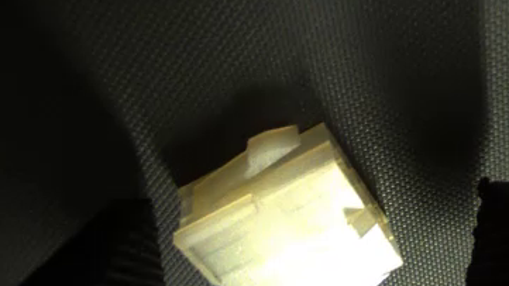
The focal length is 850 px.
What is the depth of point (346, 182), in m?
0.12
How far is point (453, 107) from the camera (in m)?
0.13
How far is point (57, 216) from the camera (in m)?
0.13
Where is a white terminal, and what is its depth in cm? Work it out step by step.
Location: (284, 227)
Endpoints: (210, 280), (360, 182)
Span in pixels = sqrt((360 - 210)^2 + (280 - 182)^2) = 179 px
Physical span ≈ 2.7 cm
Depth = focal length * physical span / span in pixels = 850 * 2.7 / 179 = 12.8 cm
